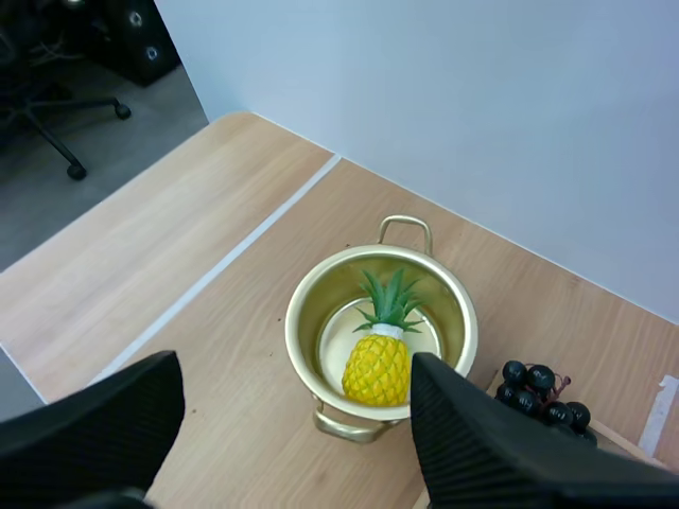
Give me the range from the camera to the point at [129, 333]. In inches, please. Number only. 17.9
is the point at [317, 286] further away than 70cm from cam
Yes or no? no
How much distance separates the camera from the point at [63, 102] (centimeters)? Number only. 182.4
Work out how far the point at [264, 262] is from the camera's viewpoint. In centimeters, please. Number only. 49.8
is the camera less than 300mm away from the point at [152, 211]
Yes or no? no
